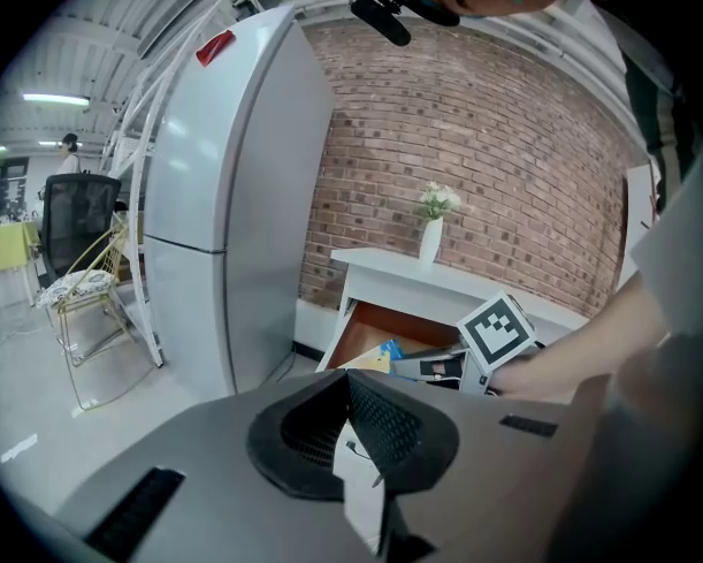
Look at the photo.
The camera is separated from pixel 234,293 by 18.9 inches.
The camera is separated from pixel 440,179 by 28.9 inches.
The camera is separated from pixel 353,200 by 33.6 inches.
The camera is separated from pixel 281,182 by 21.9 inches.
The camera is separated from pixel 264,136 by 15.5 inches.
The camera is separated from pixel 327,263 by 37.7 inches.
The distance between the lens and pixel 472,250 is 30.4 inches.
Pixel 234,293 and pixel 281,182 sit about 16.4 inches from each other.
